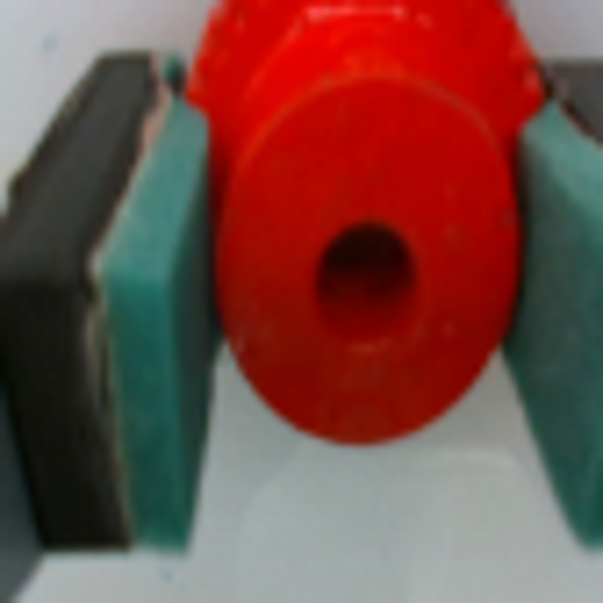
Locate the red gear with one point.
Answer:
(362, 254)

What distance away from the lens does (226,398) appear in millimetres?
258

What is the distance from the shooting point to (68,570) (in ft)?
0.923
